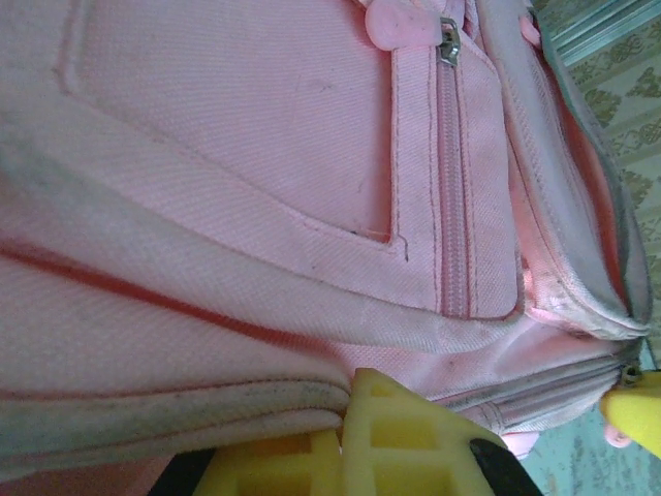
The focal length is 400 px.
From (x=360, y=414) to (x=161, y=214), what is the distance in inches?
1.86

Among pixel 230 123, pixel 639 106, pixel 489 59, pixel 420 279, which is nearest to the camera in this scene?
pixel 230 123

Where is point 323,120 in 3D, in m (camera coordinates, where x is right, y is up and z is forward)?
(-0.003, 0.033, 0.103)

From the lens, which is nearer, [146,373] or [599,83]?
[146,373]

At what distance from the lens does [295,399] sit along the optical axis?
0.219 feet

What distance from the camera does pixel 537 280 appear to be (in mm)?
159

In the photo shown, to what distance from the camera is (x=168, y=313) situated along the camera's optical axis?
61 millimetres

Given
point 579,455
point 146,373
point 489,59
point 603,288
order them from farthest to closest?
point 579,455 → point 603,288 → point 489,59 → point 146,373

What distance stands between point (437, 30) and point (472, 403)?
0.125 metres

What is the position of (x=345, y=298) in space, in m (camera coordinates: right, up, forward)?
(0.002, -0.010, 0.081)

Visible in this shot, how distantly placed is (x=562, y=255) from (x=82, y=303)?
15.6cm

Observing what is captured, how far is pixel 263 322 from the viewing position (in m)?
0.070

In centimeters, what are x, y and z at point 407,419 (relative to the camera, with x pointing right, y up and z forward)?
(1.3, -3.0, 7.1)

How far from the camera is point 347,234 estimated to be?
93 millimetres

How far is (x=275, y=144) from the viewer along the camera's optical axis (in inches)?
3.52

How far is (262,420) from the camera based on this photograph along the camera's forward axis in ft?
0.206

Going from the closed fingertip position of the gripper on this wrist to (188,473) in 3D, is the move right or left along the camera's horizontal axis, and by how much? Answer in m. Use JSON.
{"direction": "left", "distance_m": 0.022}

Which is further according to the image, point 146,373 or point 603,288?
point 603,288

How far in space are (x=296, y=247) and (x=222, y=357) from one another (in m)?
0.027

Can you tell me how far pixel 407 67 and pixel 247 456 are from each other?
113mm

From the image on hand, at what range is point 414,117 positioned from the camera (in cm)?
12.1

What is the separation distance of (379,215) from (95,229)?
69 millimetres

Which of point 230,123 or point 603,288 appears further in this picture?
point 603,288

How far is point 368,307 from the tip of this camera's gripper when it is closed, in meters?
0.024

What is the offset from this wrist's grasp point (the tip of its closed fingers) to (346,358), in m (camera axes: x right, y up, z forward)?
(0.001, 0.010, -0.003)

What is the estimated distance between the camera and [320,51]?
10.6 cm

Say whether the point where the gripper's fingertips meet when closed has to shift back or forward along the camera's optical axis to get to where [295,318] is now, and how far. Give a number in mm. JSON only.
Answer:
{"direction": "back", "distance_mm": 21}
